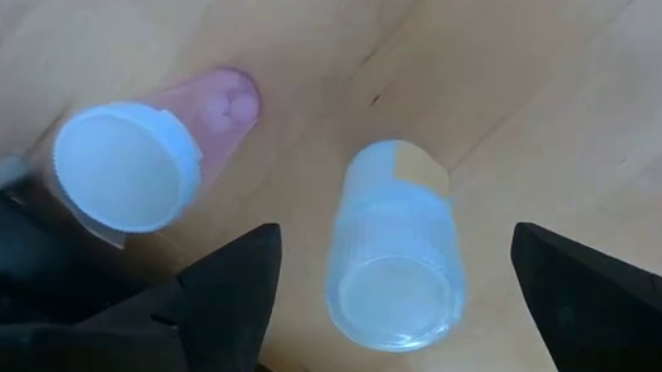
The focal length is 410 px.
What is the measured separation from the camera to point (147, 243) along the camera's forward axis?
0.18m

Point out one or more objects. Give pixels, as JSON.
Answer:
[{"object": "clear capless bottle", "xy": [394, 246]}]

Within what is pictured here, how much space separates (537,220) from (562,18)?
0.233ft

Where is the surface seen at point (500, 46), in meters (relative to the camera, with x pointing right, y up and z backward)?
(0.053, 0.044, -0.124)

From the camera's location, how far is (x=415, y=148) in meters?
0.14

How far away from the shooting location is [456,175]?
0.475 feet

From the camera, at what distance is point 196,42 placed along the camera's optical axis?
0.14 metres

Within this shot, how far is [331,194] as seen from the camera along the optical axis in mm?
155

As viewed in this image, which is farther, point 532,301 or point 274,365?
point 274,365

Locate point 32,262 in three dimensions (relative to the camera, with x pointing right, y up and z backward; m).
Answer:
(-0.103, -0.026, -0.147)

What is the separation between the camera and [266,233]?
0.10 meters

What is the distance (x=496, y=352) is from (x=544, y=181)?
0.277 ft

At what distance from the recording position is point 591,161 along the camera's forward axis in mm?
135

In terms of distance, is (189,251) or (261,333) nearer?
(261,333)

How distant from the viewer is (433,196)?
10.7cm

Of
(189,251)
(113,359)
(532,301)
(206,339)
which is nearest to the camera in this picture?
(113,359)

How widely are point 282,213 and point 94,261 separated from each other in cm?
6.7

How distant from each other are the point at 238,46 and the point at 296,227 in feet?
0.23
